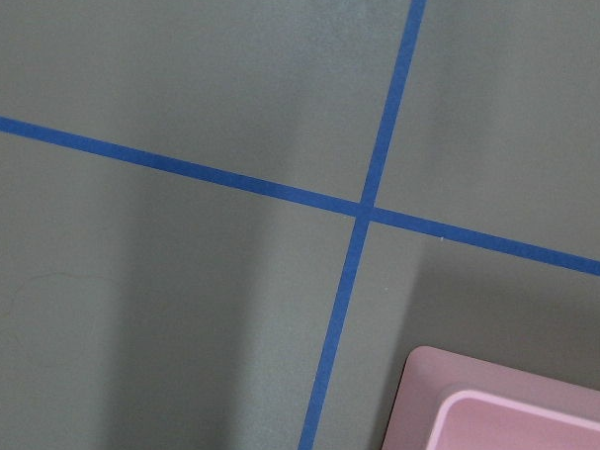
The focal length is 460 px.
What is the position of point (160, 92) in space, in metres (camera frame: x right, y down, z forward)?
(-0.096, -0.091, 0.313)

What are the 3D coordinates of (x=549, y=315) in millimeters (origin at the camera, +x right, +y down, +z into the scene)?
(172, 62, 317)

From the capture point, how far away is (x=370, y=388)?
32.2 centimetres

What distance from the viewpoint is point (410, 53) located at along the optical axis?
309 mm

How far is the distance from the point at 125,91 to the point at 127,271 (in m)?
0.125

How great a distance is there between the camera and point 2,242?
12.63 inches

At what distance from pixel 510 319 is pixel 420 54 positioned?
192 mm

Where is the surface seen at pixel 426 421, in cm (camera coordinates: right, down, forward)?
(6.4, 10.0, 23.4)

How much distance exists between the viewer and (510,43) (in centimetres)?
30.8

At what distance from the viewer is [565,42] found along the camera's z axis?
1.009 feet

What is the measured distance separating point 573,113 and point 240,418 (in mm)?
312

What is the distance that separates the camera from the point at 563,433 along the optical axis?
0.318 m

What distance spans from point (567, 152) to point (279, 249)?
0.680 feet

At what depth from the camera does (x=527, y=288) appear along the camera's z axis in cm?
31.7

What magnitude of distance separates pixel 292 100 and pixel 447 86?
0.346 feet

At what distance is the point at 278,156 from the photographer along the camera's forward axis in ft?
1.031

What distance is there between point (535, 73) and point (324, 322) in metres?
0.222

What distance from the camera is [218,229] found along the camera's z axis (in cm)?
31.8
